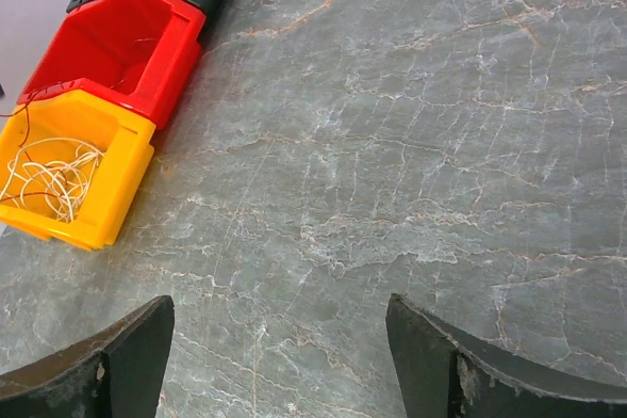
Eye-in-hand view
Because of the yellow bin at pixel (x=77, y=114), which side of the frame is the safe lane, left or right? Right.
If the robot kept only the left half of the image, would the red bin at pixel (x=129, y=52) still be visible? Yes.
